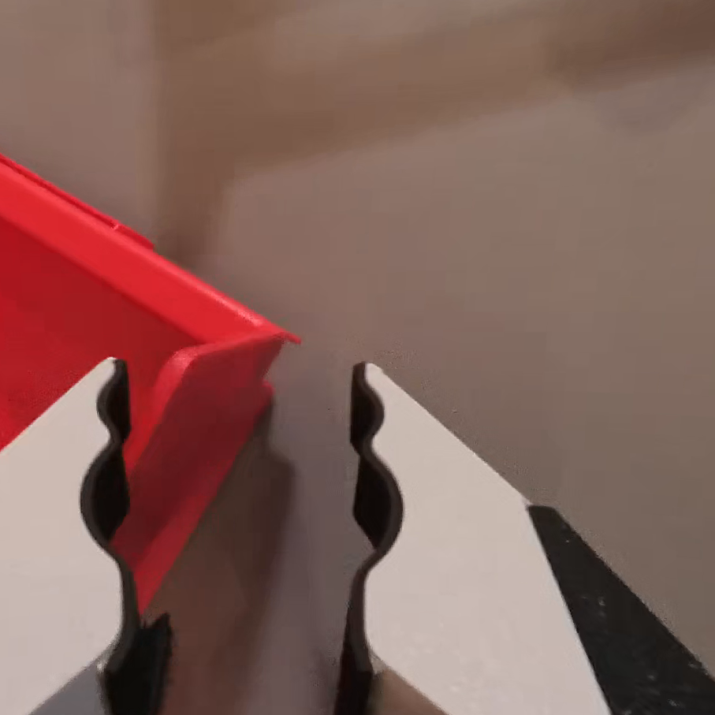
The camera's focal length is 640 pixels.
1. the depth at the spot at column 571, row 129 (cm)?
Close to 21.7 cm.
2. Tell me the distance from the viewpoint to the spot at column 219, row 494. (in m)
Maybe 0.219 m.
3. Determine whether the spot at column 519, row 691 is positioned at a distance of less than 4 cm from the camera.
No.
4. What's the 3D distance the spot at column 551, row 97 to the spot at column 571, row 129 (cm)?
I'd say 1.2 cm.
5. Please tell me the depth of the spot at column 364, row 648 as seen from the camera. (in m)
0.072 m or so.
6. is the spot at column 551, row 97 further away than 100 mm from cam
Yes.
